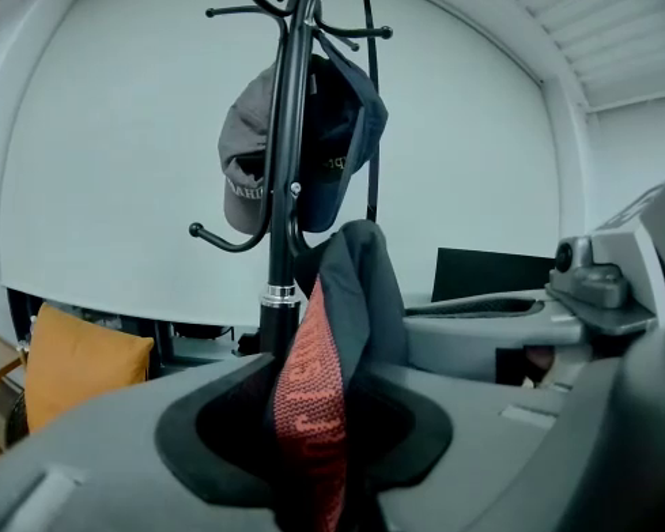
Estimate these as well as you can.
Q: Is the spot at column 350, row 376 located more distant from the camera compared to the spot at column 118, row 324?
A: No
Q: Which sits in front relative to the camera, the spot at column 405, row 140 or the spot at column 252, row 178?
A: Checking the spot at column 405, row 140 against the spot at column 252, row 178, the one with less depth is the spot at column 252, row 178.
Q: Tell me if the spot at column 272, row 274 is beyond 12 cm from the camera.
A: Yes
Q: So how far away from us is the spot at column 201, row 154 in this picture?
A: The scene depth at the spot at column 201, row 154 is 48.6 cm.
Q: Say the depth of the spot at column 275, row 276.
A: The spot at column 275, row 276 appears at a camera distance of 23.0 cm.
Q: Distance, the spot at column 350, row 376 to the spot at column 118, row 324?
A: The distance from the spot at column 350, row 376 to the spot at column 118, row 324 is 91.5 cm.
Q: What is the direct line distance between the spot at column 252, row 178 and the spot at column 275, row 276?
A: Between the spot at column 252, row 178 and the spot at column 275, row 276, the distance is 13.5 cm.
